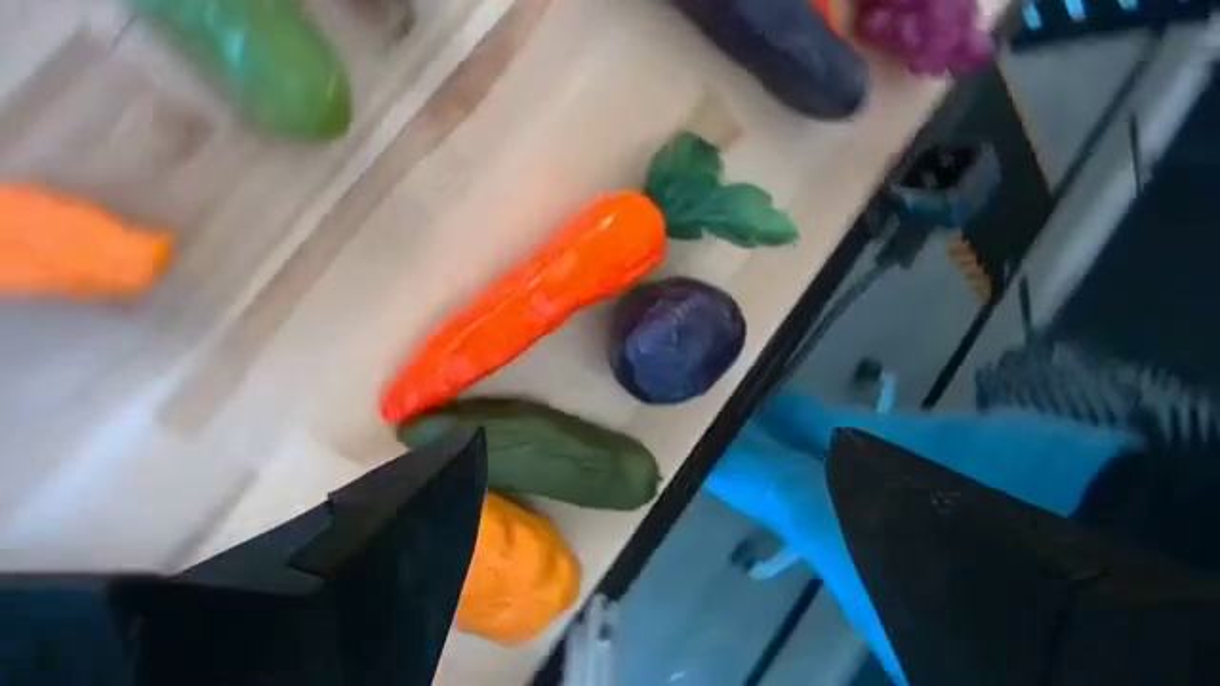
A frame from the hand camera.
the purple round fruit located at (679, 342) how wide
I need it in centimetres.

6.6 cm

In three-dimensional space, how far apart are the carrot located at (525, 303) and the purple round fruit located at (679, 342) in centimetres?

8.0 cm

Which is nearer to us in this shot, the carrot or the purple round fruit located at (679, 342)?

the carrot

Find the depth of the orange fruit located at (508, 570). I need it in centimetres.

25.6 cm

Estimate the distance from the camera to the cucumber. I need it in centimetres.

27.6 cm

